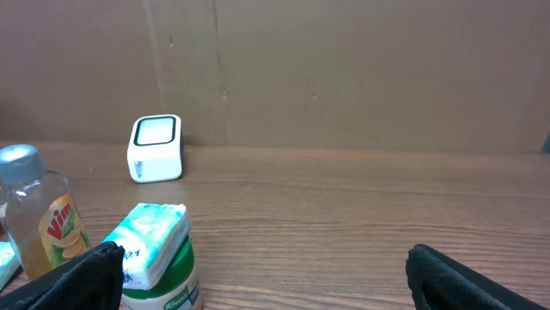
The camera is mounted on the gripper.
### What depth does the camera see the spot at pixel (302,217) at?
About 16.2 inches.

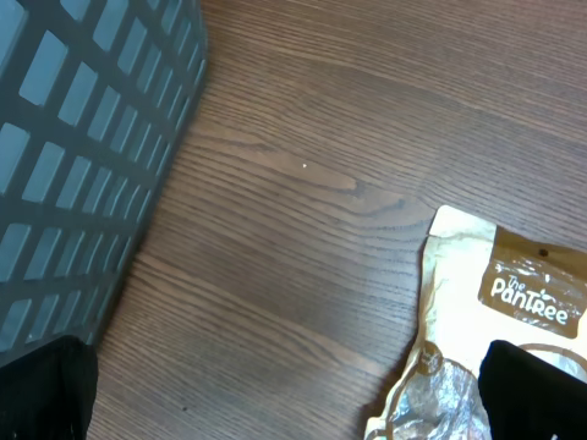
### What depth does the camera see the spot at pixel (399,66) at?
About 12.9 inches.

